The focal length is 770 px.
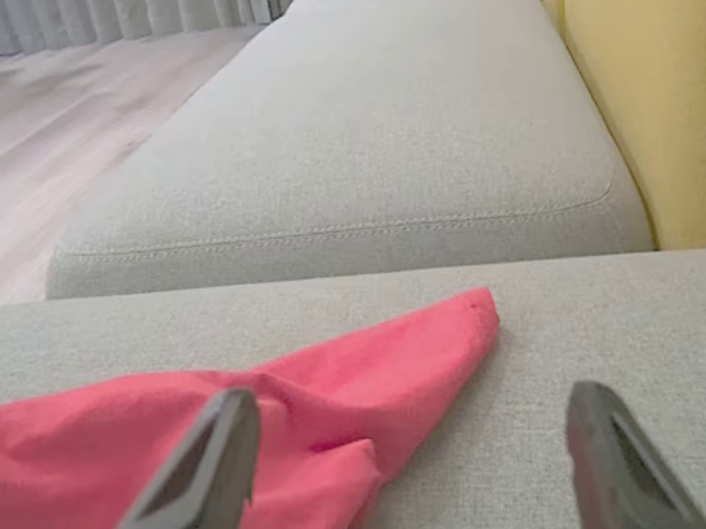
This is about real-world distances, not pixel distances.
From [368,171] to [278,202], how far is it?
8.7 cm

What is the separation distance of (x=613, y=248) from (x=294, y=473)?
1.545ft

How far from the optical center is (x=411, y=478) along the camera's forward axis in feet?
0.985

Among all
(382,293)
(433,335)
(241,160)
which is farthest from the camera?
(241,160)

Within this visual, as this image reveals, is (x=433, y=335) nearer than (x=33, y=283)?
Yes

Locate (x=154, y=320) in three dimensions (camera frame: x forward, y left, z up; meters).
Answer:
(0.478, 0.122, -0.035)

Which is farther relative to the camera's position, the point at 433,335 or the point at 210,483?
the point at 433,335

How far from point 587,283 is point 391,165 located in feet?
1.032

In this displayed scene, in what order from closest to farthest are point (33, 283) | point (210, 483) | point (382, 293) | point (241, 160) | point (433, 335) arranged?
point (210, 483), point (433, 335), point (382, 293), point (241, 160), point (33, 283)

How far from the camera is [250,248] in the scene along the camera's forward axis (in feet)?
2.235

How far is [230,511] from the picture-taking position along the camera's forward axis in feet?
0.297

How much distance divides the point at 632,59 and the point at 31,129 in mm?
2320

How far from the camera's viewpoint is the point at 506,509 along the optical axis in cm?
27.7

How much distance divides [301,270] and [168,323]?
216 mm

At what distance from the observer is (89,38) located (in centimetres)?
402.6

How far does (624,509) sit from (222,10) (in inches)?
158.74

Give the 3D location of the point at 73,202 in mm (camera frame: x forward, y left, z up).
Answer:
(1916, 671, 145)

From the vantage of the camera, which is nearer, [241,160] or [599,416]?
[599,416]

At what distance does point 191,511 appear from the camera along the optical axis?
0.083 meters

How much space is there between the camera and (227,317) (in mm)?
463

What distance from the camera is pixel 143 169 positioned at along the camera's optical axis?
0.811 metres

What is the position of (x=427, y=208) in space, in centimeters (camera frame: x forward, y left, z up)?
(66.3, -6.4, 4.7)

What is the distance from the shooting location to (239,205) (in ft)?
2.333
